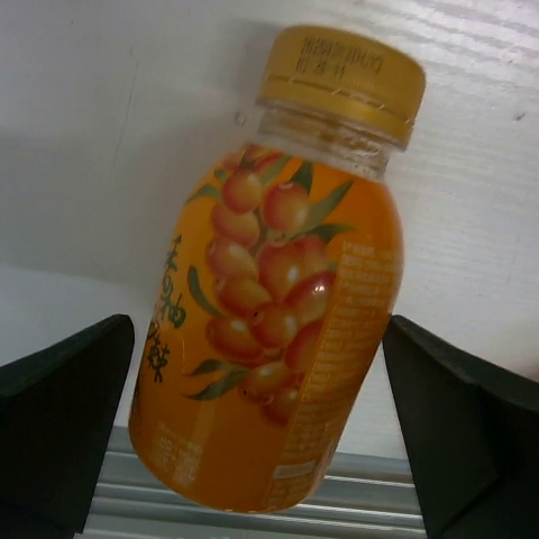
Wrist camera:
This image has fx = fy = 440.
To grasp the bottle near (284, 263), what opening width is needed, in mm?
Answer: Somewhere near 57 mm.
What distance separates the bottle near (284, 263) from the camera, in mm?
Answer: It's roughly 93 mm from the lens.
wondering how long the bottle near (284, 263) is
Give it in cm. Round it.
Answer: I make the bottle near (284, 263) about 11 cm.
